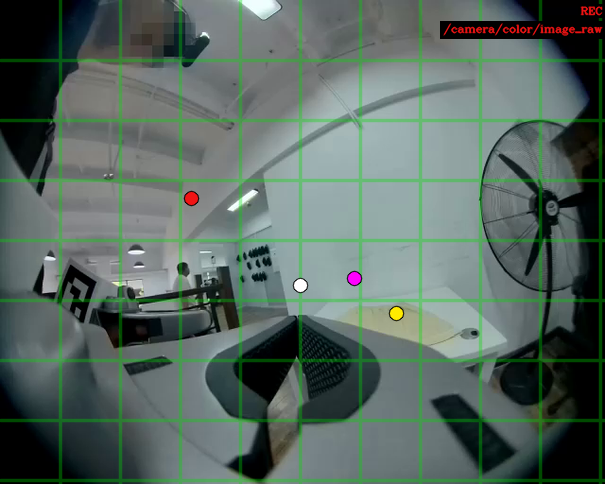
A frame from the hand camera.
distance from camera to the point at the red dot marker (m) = 2.58
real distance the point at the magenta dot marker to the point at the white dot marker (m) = 0.45
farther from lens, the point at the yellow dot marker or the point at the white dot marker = point at the white dot marker
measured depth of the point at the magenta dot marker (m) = 0.94
